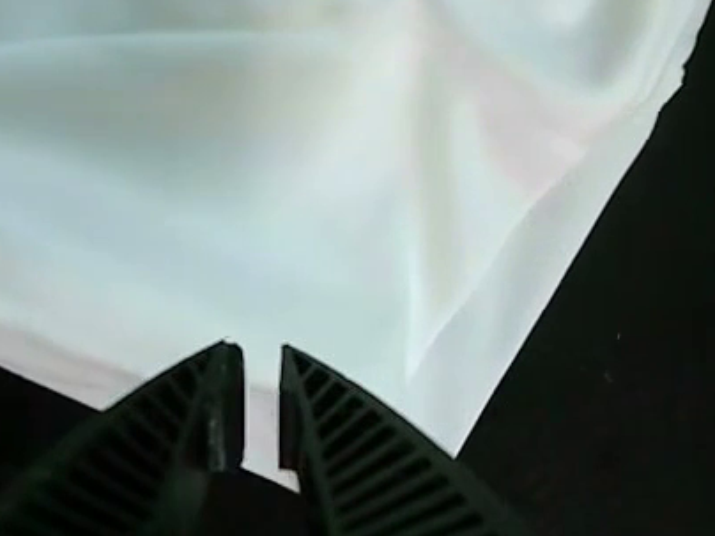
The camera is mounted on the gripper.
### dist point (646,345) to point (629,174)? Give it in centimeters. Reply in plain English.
The actual distance between point (646,345) and point (629,174) is close to 4.0 cm.

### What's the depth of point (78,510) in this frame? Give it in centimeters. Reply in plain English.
Measured from the camera, point (78,510) is 9.2 cm away.

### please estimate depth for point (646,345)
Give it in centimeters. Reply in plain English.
From the viewpoint of this photo, point (646,345) is 18.6 cm away.

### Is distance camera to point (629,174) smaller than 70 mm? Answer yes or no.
no

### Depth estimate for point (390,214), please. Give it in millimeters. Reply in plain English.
In camera coordinates, point (390,214) has a depth of 171 mm.

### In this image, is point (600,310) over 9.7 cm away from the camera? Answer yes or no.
yes

